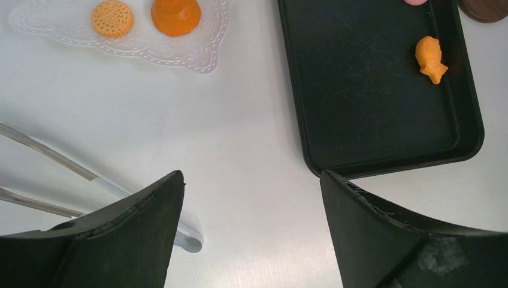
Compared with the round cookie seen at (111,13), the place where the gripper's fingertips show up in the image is lower.
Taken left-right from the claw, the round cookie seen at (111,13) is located 6.9 inches left.
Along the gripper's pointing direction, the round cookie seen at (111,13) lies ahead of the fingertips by 9.6 inches.
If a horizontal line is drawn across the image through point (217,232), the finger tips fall above it.
